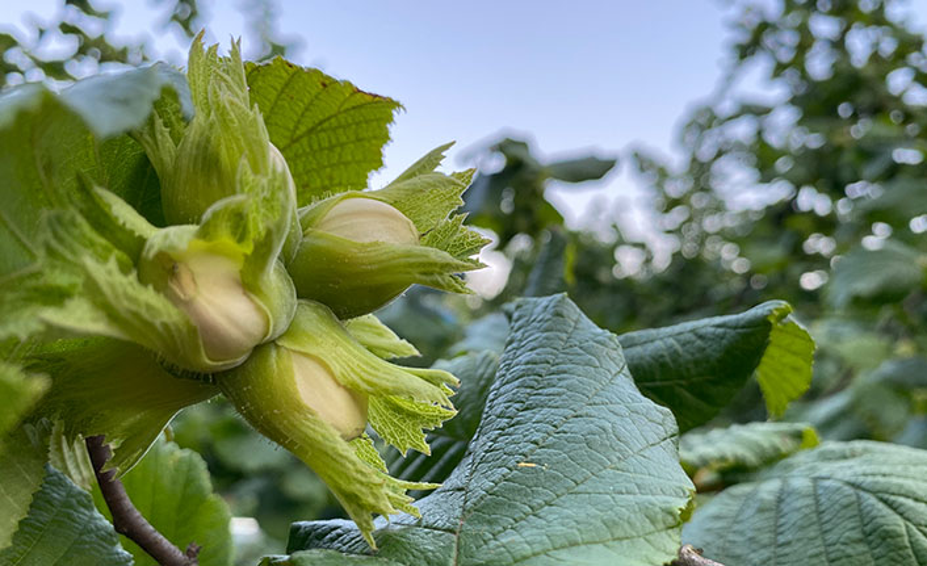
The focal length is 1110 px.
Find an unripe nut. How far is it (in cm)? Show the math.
Position in the image: (217, 305)
Opposite edges: (184, 258), (250, 351)
Size in the image = √((250 - 184)² + (351 - 258)²) = 114 px
Actual size ≈ 1.6 cm
Depth = focal length · actual size / size in the image = 1110 · 1.6 / 114 = 15.6 cm
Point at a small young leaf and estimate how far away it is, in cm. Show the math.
Position in the image: (321, 126)
Opposite edges: (248, 63), (369, 172)
Size in the image = √((369 - 248)² + (172 - 63)²) = 163 px
Actual size ≈ 3.0 cm
Depth = focal length · actual size / size in the image = 1110 · 3.0 / 163 = 20.4 cm
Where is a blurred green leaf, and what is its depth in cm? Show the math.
Position in the image: (877, 275)
Opposite edges: (827, 288), (926, 260)
Size in the image = √((926 - 827)² + (288 - 260)²) = 103 px
Actual size ≈ 5.2 cm
Depth = focal length · actual size / size in the image = 1110 · 5.2 / 103 = 56.0 cm
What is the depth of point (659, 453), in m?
0.18
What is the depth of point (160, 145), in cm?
17.0
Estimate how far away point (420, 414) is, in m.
0.18
